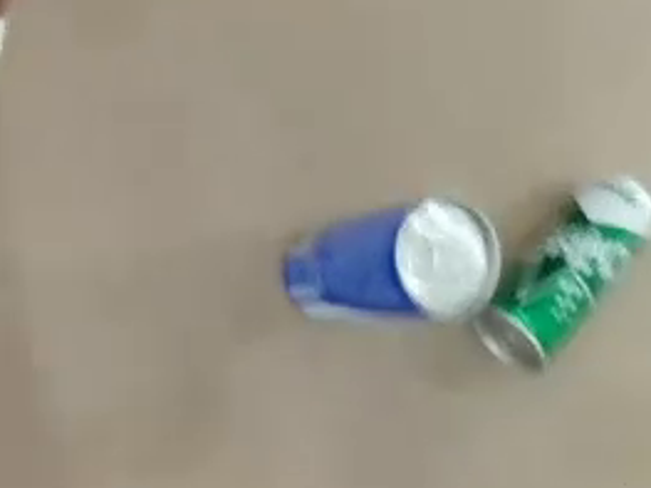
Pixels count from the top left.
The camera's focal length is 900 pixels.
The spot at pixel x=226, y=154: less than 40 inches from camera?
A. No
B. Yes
B
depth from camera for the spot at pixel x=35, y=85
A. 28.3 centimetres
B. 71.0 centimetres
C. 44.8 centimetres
C
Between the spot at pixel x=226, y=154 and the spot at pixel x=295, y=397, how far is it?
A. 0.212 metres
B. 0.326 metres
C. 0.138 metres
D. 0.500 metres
C
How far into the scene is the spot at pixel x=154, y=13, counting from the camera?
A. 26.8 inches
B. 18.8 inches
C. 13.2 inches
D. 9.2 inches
B
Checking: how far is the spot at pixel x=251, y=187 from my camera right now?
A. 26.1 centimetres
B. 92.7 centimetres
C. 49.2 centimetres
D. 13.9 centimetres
C
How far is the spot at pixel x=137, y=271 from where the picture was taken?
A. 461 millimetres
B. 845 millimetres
A
